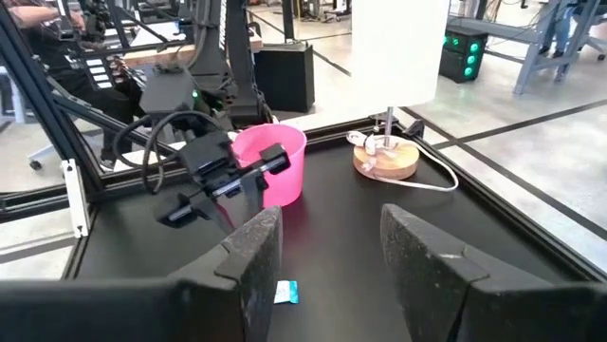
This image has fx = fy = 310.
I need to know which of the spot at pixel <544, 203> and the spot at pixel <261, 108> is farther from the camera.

the spot at pixel <544, 203>

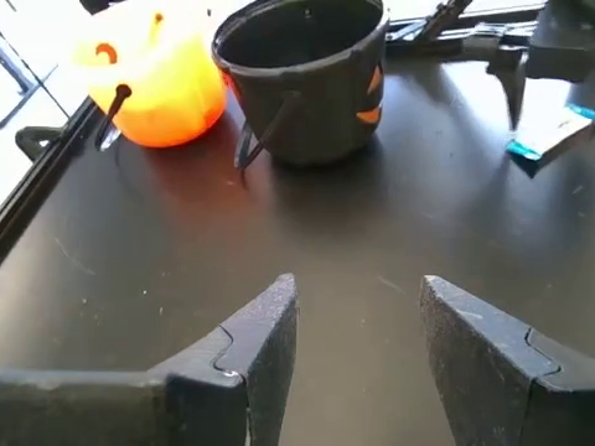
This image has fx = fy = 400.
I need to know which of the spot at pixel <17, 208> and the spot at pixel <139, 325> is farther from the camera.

the spot at pixel <17, 208>

